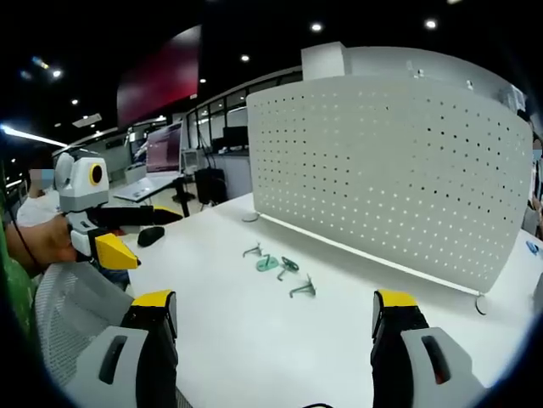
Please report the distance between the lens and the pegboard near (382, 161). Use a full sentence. From the lens, the pegboard near (382, 161) is about 27.0 cm away.
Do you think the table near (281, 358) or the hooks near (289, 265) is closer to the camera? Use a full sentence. Between the table near (281, 358) and the hooks near (289, 265), the lens is nearest to the table.
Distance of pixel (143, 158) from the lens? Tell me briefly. Pixel (143, 158) sits 355.5 cm from the camera.
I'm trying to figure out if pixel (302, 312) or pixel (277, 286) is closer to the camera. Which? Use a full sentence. Looking at pixel (302, 312) and pixel (277, 286), what sits nearer the lens is pixel (302, 312).
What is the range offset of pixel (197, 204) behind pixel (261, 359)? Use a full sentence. The distance from the camera to pixel (197, 204) exceeds that to pixel (261, 359) by 266.7 cm.
